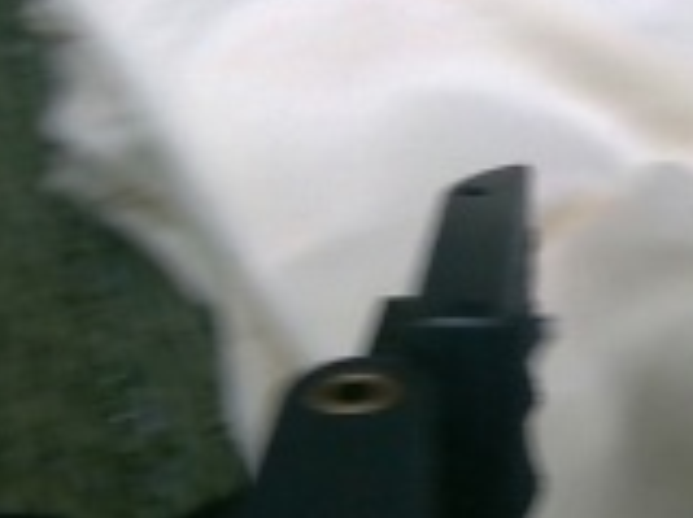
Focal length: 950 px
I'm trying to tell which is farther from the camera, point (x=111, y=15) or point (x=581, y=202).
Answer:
Point (x=111, y=15).
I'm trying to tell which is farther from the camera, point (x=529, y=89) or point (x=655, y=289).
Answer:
Point (x=529, y=89).
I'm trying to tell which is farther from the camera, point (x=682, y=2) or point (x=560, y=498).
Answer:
Point (x=682, y=2).
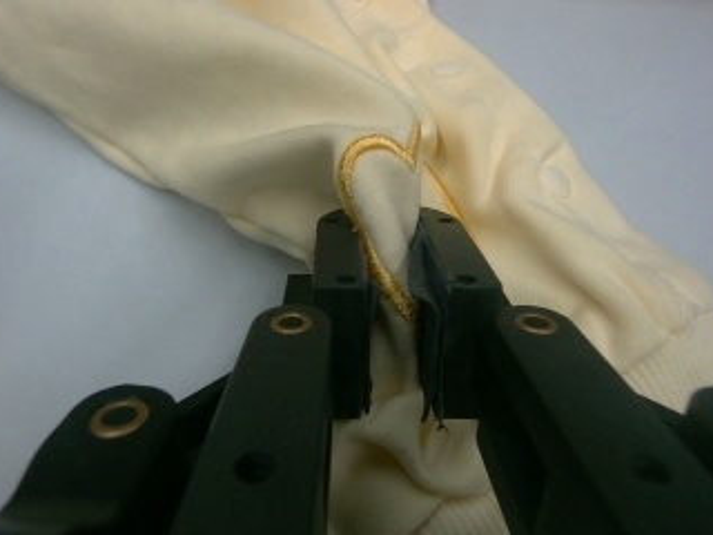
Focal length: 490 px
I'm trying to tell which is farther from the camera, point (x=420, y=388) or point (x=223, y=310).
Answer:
Point (x=223, y=310).
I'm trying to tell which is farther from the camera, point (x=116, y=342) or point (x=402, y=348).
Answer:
Point (x=116, y=342).
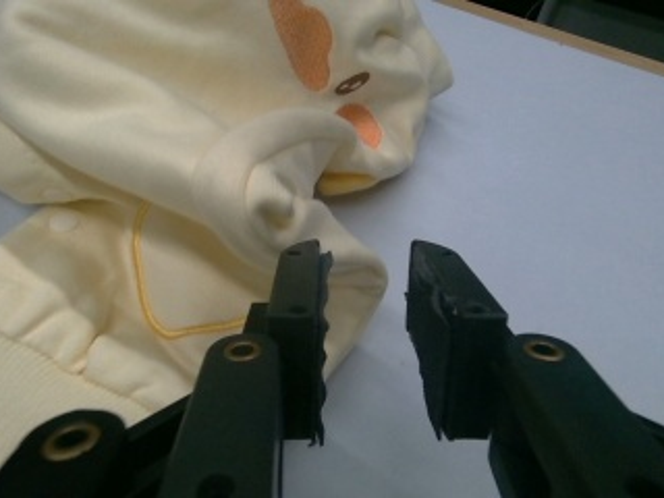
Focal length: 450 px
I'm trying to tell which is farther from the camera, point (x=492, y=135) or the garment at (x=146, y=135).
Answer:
Point (x=492, y=135).
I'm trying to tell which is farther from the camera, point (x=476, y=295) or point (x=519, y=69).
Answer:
Point (x=519, y=69).
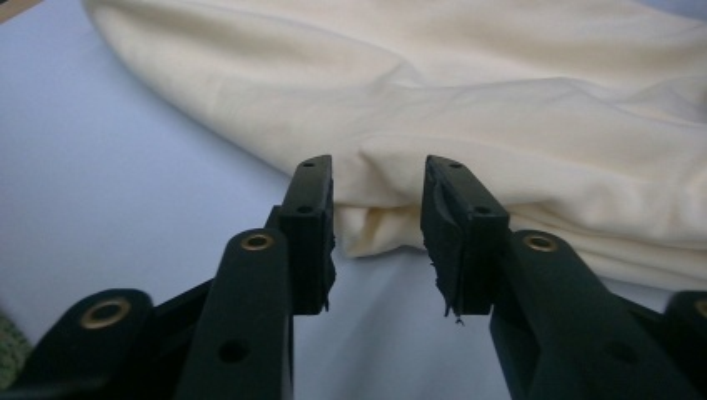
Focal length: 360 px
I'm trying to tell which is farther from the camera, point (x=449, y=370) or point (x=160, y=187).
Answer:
Point (x=160, y=187).
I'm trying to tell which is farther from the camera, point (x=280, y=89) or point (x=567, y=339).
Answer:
Point (x=280, y=89).
